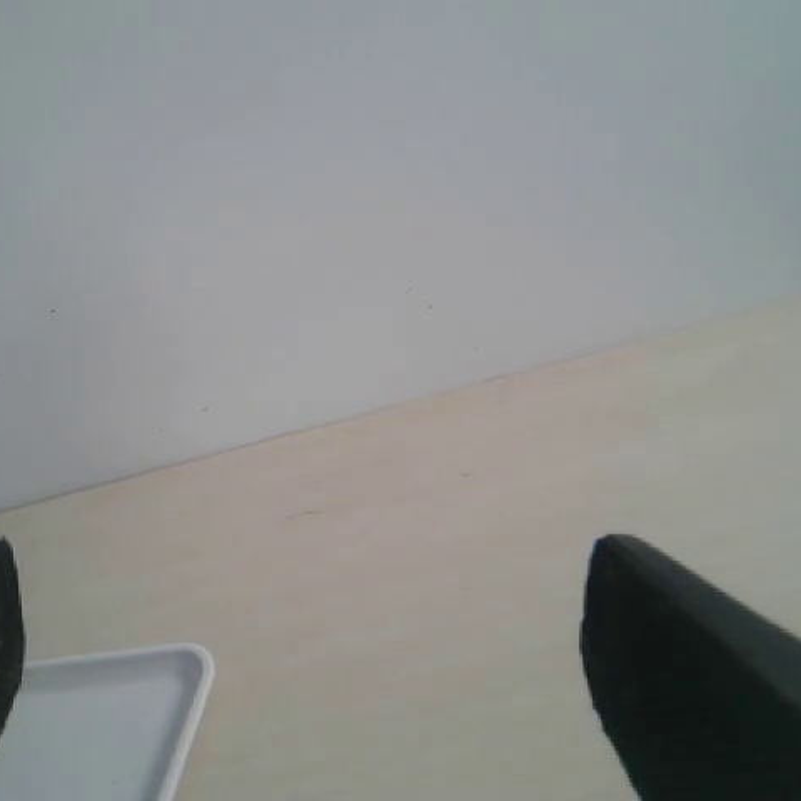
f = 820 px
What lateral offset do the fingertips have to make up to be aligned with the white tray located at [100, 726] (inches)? Left: 4.1 inches.
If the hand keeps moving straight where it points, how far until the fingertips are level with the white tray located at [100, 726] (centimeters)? 25.4 centimeters.
